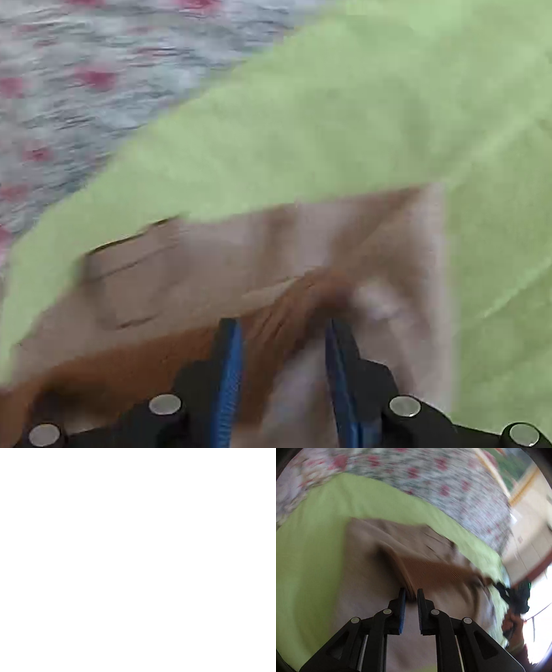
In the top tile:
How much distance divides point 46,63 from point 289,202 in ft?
1.014

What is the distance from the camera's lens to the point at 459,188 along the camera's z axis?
17.4 centimetres

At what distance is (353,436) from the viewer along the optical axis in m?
0.072

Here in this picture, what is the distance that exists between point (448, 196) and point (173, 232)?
20.6 cm

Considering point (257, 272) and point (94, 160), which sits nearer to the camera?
point (257, 272)

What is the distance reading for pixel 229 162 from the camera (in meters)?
0.311

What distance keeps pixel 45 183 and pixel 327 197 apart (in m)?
0.419

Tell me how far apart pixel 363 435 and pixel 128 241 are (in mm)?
307

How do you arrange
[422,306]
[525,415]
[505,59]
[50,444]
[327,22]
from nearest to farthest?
[50,444], [525,415], [422,306], [505,59], [327,22]

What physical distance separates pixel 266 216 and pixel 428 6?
0.604 feet

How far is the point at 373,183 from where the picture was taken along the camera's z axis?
0.217m

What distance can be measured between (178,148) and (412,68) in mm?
218

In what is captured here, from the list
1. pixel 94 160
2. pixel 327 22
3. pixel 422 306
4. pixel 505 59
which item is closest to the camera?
pixel 422 306

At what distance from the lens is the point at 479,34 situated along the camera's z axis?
0.203m

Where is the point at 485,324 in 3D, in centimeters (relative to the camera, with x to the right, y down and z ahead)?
(7.9, 3.8, 13.6)

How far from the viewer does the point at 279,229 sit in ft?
0.787

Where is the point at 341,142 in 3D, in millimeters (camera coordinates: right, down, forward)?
(41, -50, 245)

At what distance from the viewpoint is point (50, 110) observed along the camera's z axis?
39.4 cm

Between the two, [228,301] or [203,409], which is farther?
[228,301]

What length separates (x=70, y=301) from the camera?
13.77 inches

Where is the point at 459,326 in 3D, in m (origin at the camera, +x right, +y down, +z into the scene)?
(0.072, 0.040, 0.142)

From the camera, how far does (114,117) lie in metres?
0.407

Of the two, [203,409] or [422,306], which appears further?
[422,306]
